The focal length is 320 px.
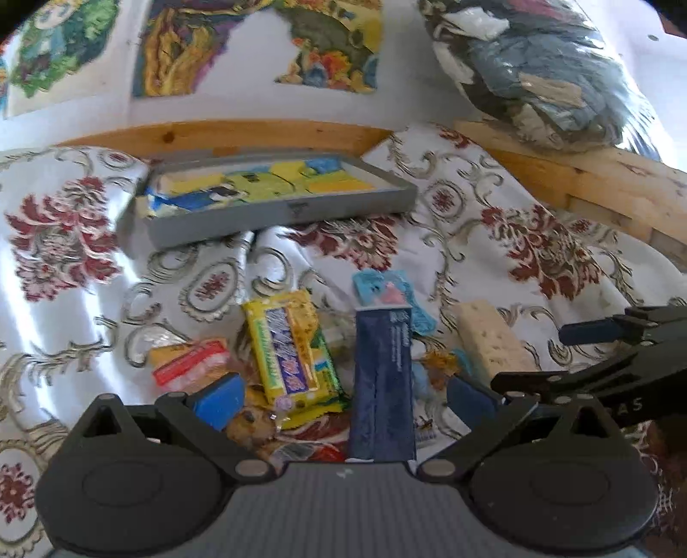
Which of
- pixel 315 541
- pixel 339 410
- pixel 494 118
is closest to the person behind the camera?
pixel 315 541

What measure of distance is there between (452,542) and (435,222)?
42.7 centimetres

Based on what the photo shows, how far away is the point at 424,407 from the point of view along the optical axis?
0.638ft

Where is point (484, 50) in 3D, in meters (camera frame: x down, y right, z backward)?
(-0.466, 0.261, -0.421)

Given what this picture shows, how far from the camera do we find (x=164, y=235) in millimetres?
287

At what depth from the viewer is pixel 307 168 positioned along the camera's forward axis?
0.555 m

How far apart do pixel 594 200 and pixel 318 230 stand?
0.495m

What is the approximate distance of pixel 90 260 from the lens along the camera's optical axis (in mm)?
245

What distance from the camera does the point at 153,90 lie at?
42.5 centimetres

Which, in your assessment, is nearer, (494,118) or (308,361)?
(308,361)

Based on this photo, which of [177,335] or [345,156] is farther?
[345,156]

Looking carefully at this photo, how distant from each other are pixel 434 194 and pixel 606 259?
27.5cm

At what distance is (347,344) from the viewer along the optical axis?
0.254 meters

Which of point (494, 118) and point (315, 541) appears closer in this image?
point (315, 541)

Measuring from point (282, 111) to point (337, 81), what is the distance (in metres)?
0.145

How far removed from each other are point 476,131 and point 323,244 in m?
0.583

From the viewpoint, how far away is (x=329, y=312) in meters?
0.286

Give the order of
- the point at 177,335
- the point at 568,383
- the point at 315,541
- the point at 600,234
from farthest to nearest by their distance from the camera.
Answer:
1. the point at 600,234
2. the point at 177,335
3. the point at 568,383
4. the point at 315,541

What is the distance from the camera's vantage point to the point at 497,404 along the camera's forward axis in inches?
3.63

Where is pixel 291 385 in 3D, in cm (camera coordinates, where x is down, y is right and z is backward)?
(6.0, -3.7, -20.8)

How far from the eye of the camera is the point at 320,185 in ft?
1.634

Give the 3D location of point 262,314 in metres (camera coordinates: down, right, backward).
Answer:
(0.013, -0.064, -0.239)

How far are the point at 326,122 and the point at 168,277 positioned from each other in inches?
17.57
